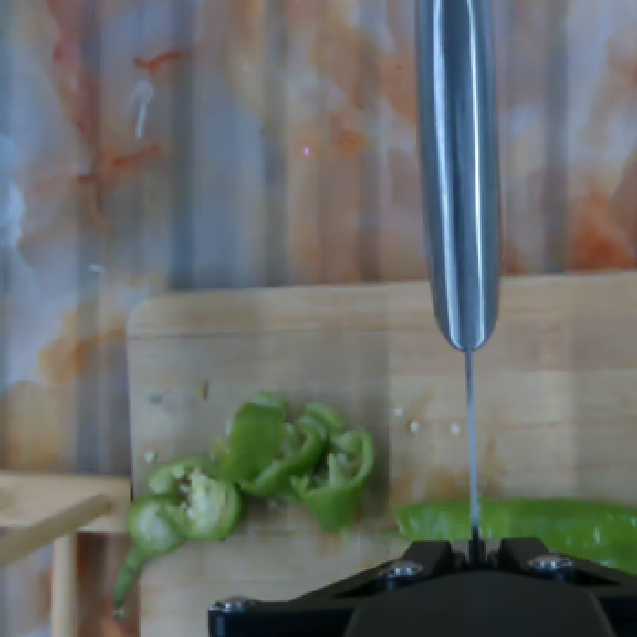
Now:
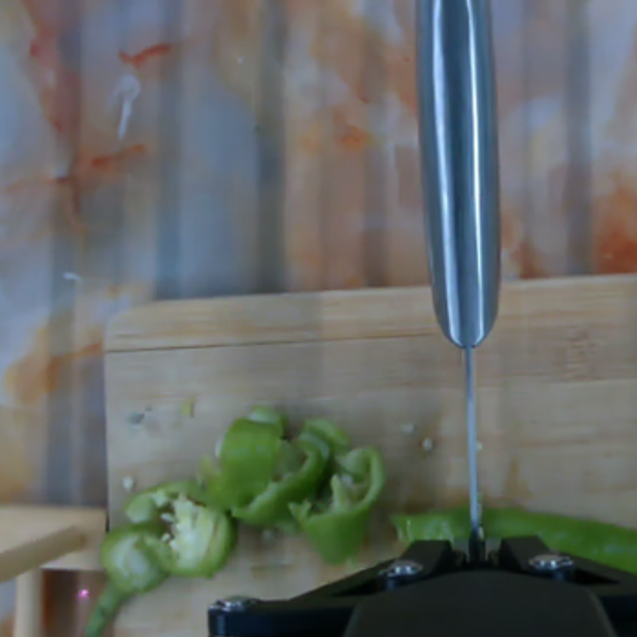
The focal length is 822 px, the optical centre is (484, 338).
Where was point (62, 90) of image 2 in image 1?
[83, 95]
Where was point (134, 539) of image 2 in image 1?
[155, 507]
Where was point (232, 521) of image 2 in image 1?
[241, 492]
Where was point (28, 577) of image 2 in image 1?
[64, 540]
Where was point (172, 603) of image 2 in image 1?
[189, 563]
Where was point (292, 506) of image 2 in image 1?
[294, 480]
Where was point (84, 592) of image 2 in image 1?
[113, 551]
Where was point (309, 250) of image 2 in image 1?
[309, 246]
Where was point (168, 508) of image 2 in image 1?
[185, 479]
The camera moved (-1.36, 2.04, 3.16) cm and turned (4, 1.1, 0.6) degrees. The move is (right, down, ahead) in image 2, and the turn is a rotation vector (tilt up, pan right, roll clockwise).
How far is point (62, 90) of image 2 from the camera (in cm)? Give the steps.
Same point in image 1: (83, 95)
Lens distortion: small
With the camera's turn undone = (83, 95) rotated by (-4, -1.1, -0.6) degrees = (68, 158)
Parallax in y = 158 - 90 = 68 px
Pixels from centre = 158 - 338 = -180 px
Depth = (focal length * move down - pixels from centre * move ahead) / parallax = (822 * 2.04 - (-180) * 3.16) / 68 = (1676.88 - (-568.8)) / 68 = 2245.68 / 68 = 33.0 cm
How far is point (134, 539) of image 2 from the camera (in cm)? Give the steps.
Same point in image 1: (155, 507)
Lens distortion: small
With the camera's turn undone = (155, 507) rotated by (-4, -1.1, -0.6) degrees = (133, 573)
Parallax in y = 573 - 539 = 34 px
Pixels from centre = 573 - 338 = 235 px
Depth = (focal length * move down - pixels from centre * move ahead) / parallax = (822 * 2.04 - 235 * 3.16) / 34 = (1676.88 - 742.6) / 34 = 934.28 / 34 = 27.5 cm
